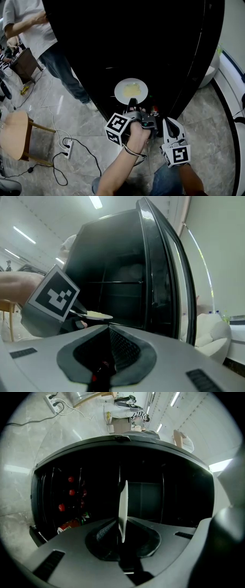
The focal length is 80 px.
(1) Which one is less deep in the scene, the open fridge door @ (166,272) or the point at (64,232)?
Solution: open fridge door @ (166,272)
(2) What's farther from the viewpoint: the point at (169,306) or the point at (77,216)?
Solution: point at (77,216)
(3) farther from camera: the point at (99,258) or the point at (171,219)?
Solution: point at (171,219)
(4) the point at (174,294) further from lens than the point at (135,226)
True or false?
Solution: false
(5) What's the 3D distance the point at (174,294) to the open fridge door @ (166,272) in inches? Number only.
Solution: 1.7
